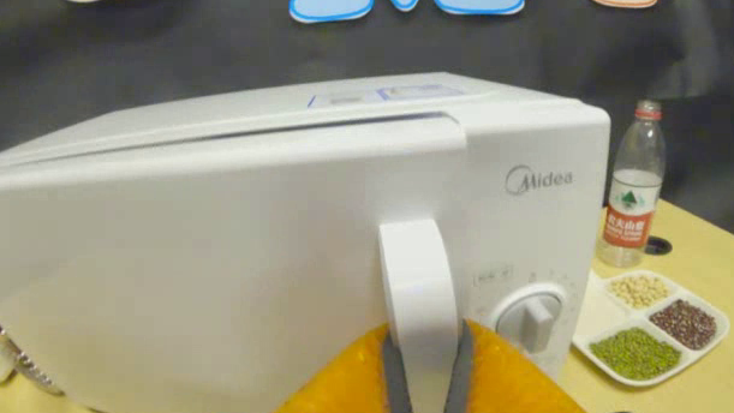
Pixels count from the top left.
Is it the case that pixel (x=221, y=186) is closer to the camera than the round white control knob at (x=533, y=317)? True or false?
true
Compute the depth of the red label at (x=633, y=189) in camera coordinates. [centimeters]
35.9 cm
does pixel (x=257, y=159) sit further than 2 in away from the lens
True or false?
true
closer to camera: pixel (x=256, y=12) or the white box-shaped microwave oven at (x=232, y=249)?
the white box-shaped microwave oven at (x=232, y=249)
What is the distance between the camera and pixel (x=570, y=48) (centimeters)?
50.7 cm
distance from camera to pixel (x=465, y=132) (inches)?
5.7 in
